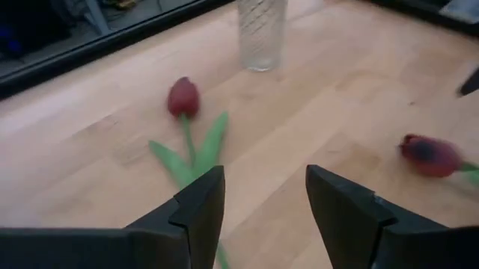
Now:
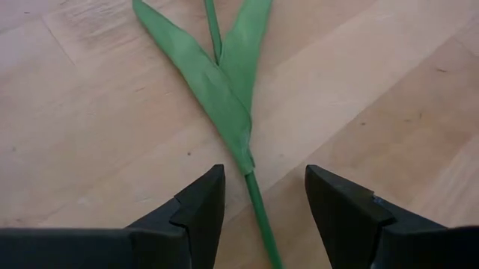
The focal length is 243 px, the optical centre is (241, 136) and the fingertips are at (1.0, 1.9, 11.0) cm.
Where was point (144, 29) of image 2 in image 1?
[155, 156]
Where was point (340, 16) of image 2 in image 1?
[267, 130]
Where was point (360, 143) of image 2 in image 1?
[281, 203]
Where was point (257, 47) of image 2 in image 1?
[214, 158]
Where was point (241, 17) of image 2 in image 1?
[206, 143]
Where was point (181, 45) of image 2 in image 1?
[175, 162]
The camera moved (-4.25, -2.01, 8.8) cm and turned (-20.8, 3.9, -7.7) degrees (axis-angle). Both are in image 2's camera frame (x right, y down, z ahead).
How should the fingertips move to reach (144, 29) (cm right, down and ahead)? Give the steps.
In image 1: (155, 156)
Lens distortion: small, but there's too little parallax to triangulate reliably
Depth ≈ 12.5 cm
Right of the camera = (x − centre x) × depth ÷ focal length = (144 − 241) × 12.5 ÷ 243 = -5.0 cm
Down from the camera = (y − centre y) × depth ÷ focal length = (29 − 136) × 12.5 ÷ 243 = -5.5 cm
Offset = (right, down, depth) − fingertips = (-5.0, -5.5, 12.5) − (1.0, 1.9, 11.0) = (-6.0, -7.4, 1.5) cm
Between the fingers? no
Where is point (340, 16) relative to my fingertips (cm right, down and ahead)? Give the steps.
In image 1: (267, 130)
Lens distortion: small
With the camera's turn undone = (267, 130) rotated by (20.8, -3.9, 7.7) degrees = (258, 40)
Disparity in x = 258 − 340 = -82 px
Pixels from centre = 258 − 241 = 17 px
Depth = (focal length × move right − pixels from centre × move ahead) ÷ disparity = (243 × (-4.25) − 17 × 8.8) ÷ (-82) = (-1032.75 − 149.6) ÷ (-82) = -1182.35 ÷ (-82) = 14.4 cm
Right of the camera = (x − centre x) × depth ÷ focal length = (340 − 241) × 14.4 ÷ 243 = 5.9 cm
Down from the camera = (y − centre y) × depth ÷ focal length = (16 − 136) × 14.4 ÷ 243 = -7.1 cm
Offset = (right, down, depth) − fingertips = (5.9, -7.1, 14.4) − (1.0, 1.9, 11.0) = (4.9, -9.0, 3.4) cm
Between the fingers? no
